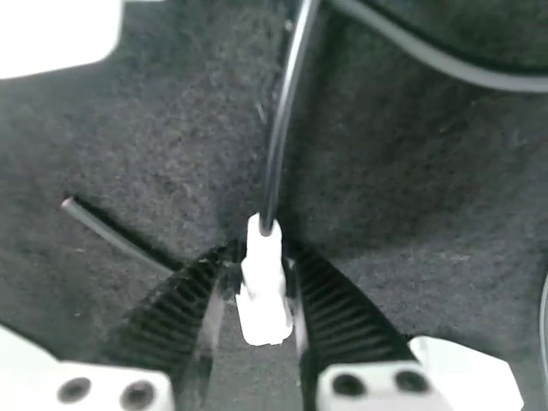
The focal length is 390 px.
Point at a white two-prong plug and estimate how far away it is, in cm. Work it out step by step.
Location: (264, 295)
Edge pixels: (241, 282), (285, 276)
Span in pixels = sqrt((285 - 241)^2 + (282 - 276)^2) = 44 px
Real span ≈ 1.4 cm
Depth = focal length * real span / span in pixels = 390 * 1.4 / 44 = 12.4 cm
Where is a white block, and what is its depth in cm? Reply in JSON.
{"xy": [50, 33], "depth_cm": 5.3}
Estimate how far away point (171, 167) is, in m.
0.098
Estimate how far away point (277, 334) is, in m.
0.123
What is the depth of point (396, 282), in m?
0.131
